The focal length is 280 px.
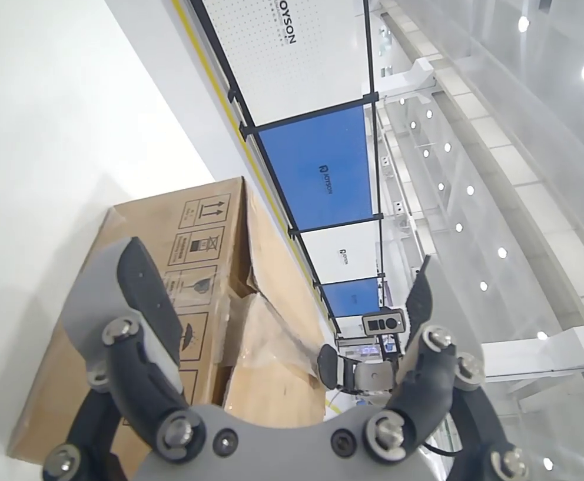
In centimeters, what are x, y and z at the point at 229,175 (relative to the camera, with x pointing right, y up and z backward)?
(-46.2, 48.7, -209.9)

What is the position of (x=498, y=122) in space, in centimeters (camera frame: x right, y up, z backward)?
(416.0, 239.9, -561.0)

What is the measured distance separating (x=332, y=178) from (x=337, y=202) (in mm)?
327

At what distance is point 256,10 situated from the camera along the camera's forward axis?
176.6 cm

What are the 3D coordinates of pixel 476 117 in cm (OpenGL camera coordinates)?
(380.7, 254.0, -577.7)

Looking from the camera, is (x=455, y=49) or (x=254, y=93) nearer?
(x=254, y=93)

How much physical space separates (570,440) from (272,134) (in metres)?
6.710

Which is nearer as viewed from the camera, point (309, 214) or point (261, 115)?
point (261, 115)

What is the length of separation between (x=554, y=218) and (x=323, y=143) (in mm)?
4819

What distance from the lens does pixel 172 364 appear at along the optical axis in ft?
0.272

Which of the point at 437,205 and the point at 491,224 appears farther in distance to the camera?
the point at 437,205

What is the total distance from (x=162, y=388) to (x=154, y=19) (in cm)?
199.2

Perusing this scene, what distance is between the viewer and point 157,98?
41.8 cm

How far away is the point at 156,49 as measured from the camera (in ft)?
4.757

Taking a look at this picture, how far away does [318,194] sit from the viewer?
295.0cm

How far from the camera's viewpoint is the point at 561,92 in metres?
4.364

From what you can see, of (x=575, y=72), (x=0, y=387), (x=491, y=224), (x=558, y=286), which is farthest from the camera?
(x=491, y=224)

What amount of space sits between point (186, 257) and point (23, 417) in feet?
0.564

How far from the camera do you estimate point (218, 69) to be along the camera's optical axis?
6.867 feet

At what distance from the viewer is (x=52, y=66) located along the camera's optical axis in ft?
0.854

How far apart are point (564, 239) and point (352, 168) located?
14.623ft

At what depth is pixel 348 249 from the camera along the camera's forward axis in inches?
140.87

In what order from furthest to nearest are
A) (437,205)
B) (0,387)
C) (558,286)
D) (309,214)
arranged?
(437,205) > (558,286) > (309,214) > (0,387)
